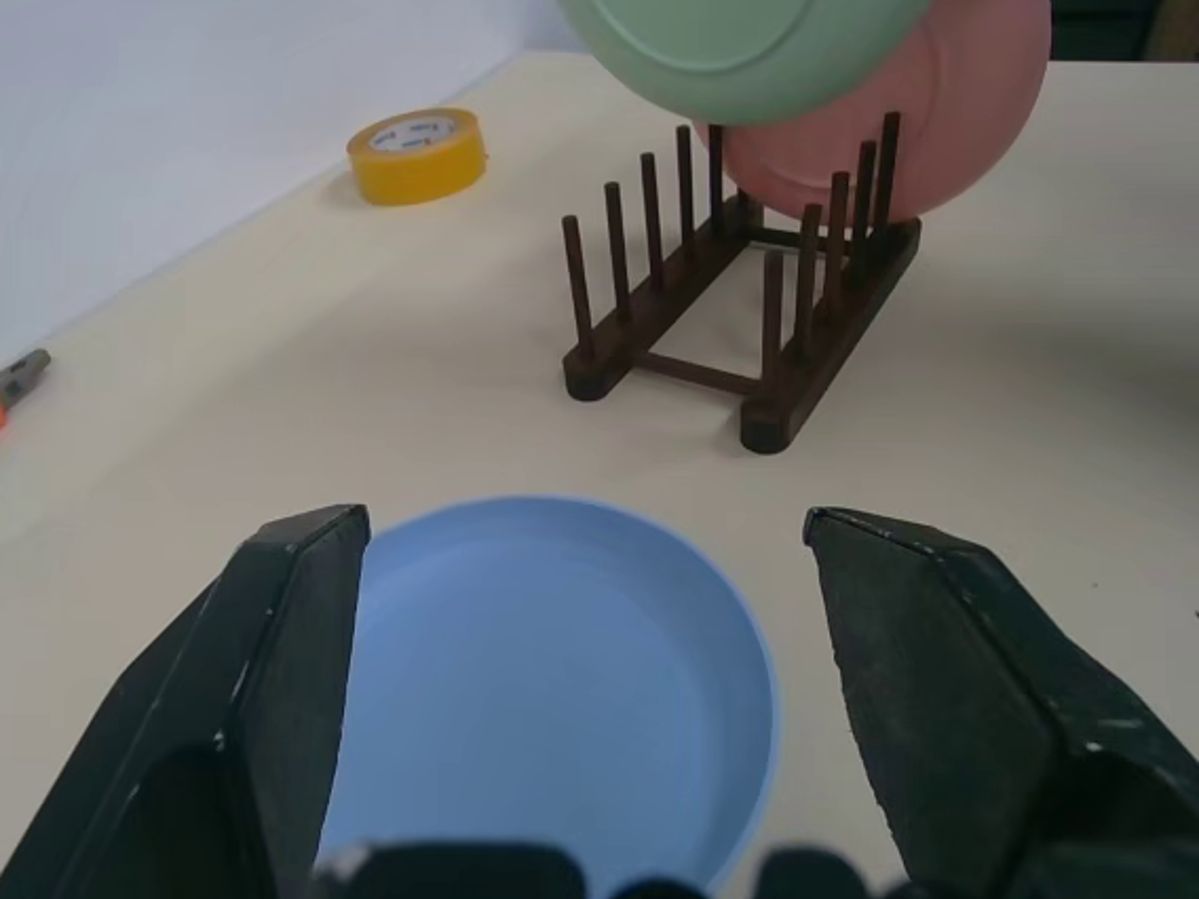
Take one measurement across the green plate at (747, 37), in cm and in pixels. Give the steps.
Actual size ≈ 12.9 cm
Edges: (581, 37), (904, 37)
Apparent size = 904 − 581 = 323 px
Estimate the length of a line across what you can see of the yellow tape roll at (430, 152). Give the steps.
Actual size ≈ 10.1 cm
Edges: (355, 172), (482, 140)
Apparent size = √((482 − 355)² + (172 − 140)²) = 131 px
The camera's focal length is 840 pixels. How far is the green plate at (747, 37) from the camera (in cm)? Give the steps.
Depth = focal length × actual size ÷ apparent size = 840 × 12.9 ÷ 323 = 33.5 cm
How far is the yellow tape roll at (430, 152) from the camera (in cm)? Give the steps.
Depth = focal length × actual size ÷ apparent size = 840 × 10.1 ÷ 131 = 64.8 cm
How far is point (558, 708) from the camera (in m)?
0.282
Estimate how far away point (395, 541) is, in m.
0.340
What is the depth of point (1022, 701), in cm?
6.4
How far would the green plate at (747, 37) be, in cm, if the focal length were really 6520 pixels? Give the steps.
Depth = focal length × actual size ÷ apparent size = 6520 × 12.9 ÷ 323 = 260.4 cm
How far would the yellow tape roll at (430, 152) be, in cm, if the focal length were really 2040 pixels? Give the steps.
Depth = focal length × actual size ÷ apparent size = 2040 × 10.1 ÷ 131 = 157.3 cm
